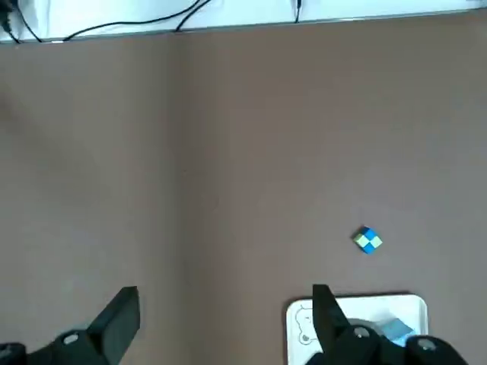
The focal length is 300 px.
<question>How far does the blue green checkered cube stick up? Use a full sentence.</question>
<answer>The blue green checkered cube rises 0.7 inches from the table.</answer>
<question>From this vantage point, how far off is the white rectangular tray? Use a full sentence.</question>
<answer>In this image, the depth of the white rectangular tray is roughly 25.2 inches.</answer>
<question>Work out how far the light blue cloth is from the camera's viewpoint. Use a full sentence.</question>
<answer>The estimated depth of the light blue cloth from the camera is 24.3 inches.</answer>
